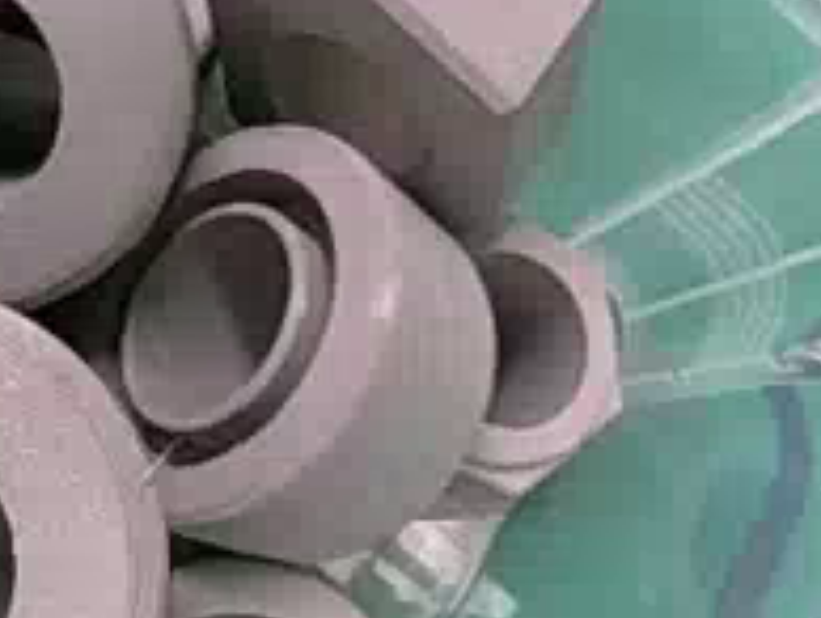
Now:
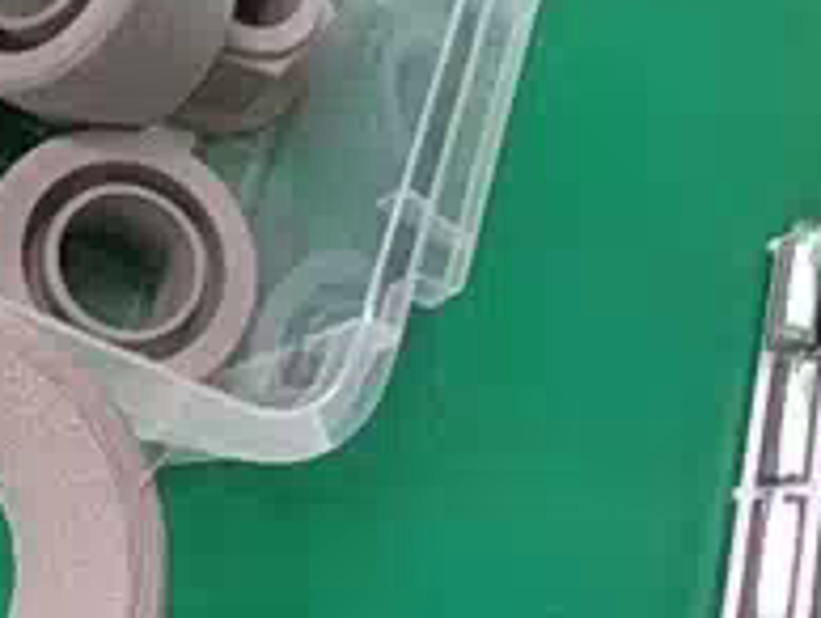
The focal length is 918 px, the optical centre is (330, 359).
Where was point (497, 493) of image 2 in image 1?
out of view
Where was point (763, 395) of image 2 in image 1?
out of view
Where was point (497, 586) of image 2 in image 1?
out of view
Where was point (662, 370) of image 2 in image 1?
out of view
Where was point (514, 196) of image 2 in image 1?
out of view
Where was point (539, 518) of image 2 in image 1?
out of view
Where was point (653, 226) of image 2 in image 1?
out of view
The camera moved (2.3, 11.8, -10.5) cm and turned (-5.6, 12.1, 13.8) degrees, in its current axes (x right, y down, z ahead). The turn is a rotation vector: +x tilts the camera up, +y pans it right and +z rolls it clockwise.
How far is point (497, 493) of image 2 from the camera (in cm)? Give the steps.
Match in image 1: out of view, so can't triangulate
Estimated depth ≈ 43.9 cm
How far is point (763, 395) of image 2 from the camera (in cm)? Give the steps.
Match in image 1: out of view, so can't triangulate
Estimated depth ≈ 51.4 cm
